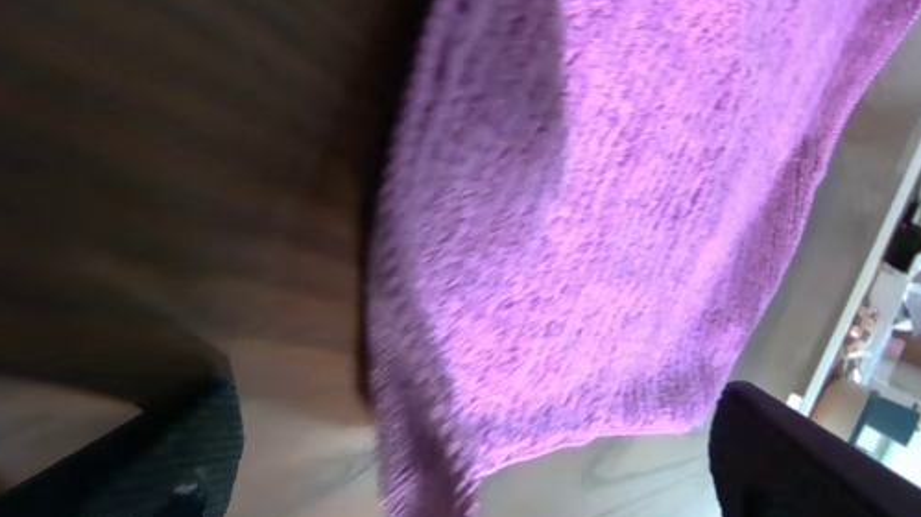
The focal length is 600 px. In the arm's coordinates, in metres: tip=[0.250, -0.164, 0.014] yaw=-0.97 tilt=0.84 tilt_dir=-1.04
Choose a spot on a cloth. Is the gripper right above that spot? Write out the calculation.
Cloth: pixel (678, 2)
Going straight down, the gripper lands at: (344, 322)
Offset right in the picture ≈ 0.107 m
Offset up in the picture ≈ 0.044 m
Picture right, in the arm's axes = (cos(yaw), sin(yaw)) = (cos(-0.97), sin(-0.97)) = (0.565, -0.825)
Picture up, in the arm's axes = (-sin(yaw), cos(yaw)) = (0.825, 0.565)
Move = offset right * picture right + offset up * picture up = 0.107 * (0.565, -0.825) + 0.044 * (0.825, 0.565) = (0.097, -0.063) m
Target = tip + move = (0.250, -0.164) + (0.097, -0.063) = (0.347, -0.227) m
Length of the move = sqrt(0.097^2 + (-0.063)^2) = 0.116 m
Lined up (within 0.02 m)? 0.116 >= 0.02, so no
